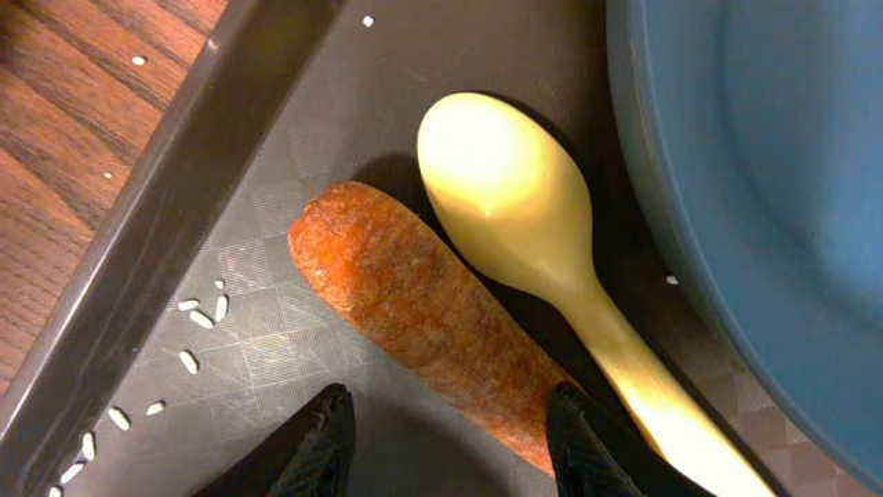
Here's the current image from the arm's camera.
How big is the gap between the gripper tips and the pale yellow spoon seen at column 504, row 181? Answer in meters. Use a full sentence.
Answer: The separation between the fingertips and the pale yellow spoon seen at column 504, row 181 measures 0.052 m.
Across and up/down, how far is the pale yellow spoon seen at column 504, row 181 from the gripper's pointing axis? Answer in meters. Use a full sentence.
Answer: Aligning the claw with the pale yellow spoon seen at column 504, row 181 in gripper coordinates takes 0.014 m right and 0.041 m up.
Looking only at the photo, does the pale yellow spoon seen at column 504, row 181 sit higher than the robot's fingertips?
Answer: Yes.
